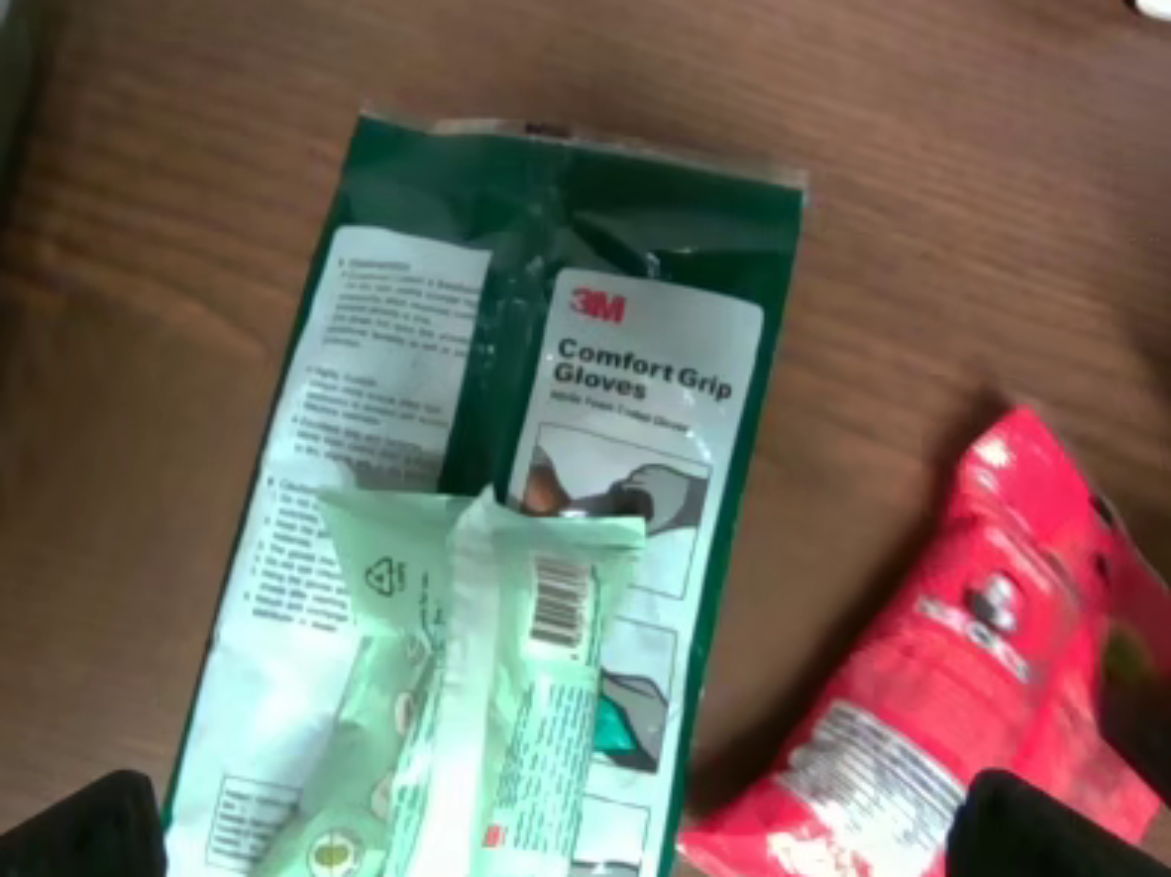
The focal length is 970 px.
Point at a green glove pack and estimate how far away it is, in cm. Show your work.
Pixel: (530, 361)
Opposite edges: (239, 549), (708, 642)
Apparent size = sqrt((708 - 239)^2 + (642 - 549)^2) = 478 px
Real size: about 13.1 cm
Depth = focal length * real size / apparent size = 970 * 13.1 / 478 = 26.6 cm
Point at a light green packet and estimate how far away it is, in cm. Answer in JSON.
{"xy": [485, 587], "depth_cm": 23.0}
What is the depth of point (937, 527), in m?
0.299
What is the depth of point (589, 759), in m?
0.237
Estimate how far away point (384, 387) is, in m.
0.273
